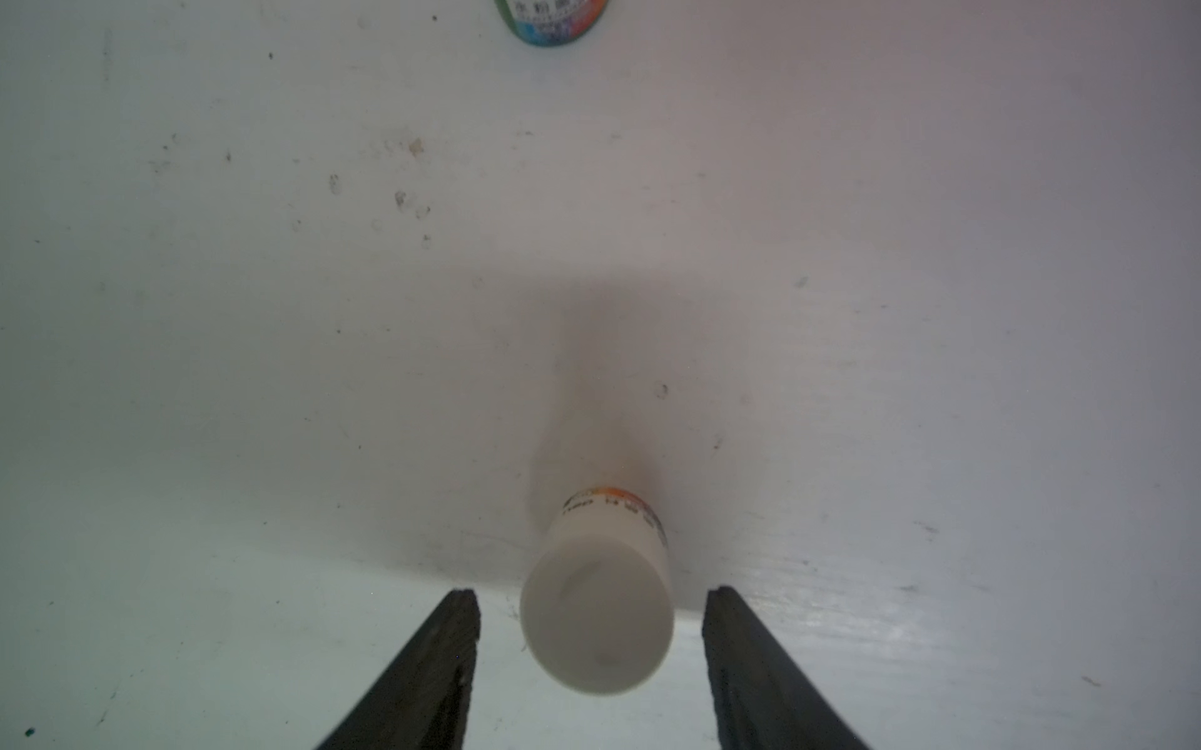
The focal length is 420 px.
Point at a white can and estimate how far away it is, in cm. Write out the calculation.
Position in the image: (577, 626)
Edge pixels: (522, 590), (670, 590)
Size in pixels = 670 - 522 = 148 px
Actual size: about 3.1 cm
Distance from the camera = focal length * actual size / size in pixels = 420 * 3.1 / 148 = 8.8 cm
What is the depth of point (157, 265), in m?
0.134
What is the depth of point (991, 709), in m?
0.110
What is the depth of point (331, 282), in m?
0.126
